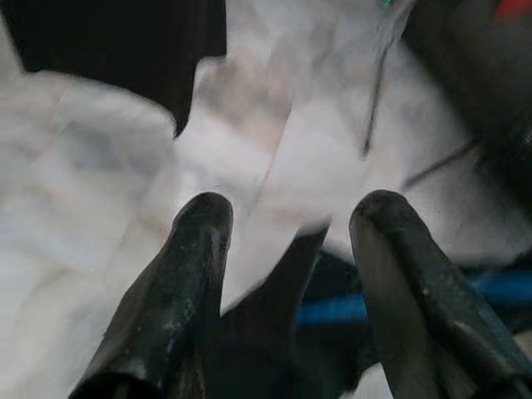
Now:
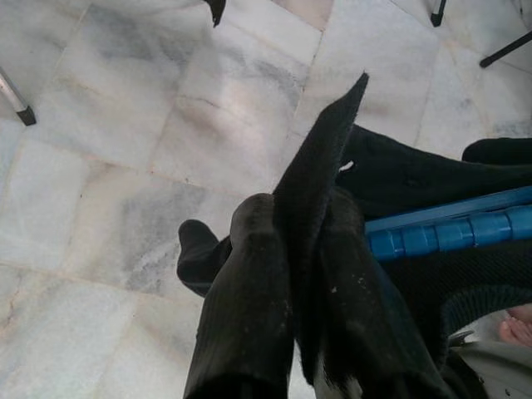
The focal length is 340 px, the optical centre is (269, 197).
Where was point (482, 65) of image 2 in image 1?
[403, 184]
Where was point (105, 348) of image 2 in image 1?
out of view
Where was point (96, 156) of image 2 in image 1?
[53, 261]
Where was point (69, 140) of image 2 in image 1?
[27, 244]
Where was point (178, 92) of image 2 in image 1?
[142, 202]
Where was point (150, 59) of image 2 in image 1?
[119, 171]
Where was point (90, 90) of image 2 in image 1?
[56, 196]
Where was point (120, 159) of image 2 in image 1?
[78, 264]
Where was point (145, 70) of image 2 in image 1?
[112, 180]
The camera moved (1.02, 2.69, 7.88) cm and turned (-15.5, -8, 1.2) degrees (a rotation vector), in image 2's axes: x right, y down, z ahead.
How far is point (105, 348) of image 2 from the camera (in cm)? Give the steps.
Match in image 1: out of view, so can't triangulate
Depth by eye ≈ 68.1 cm
